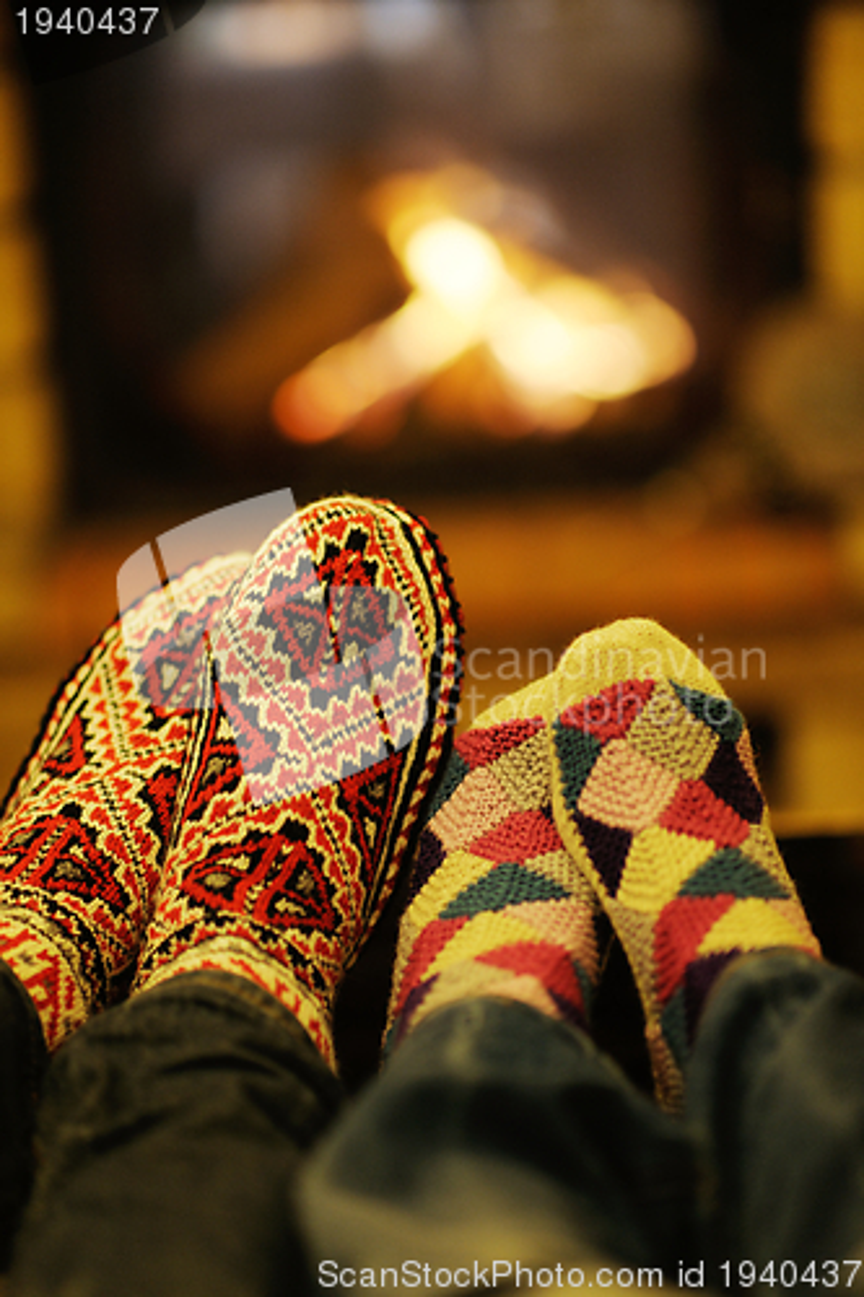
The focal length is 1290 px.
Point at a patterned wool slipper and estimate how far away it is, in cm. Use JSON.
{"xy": [310, 758], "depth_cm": 57.0}
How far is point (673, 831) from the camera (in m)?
0.500
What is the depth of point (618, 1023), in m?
0.504
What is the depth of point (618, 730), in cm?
54.9
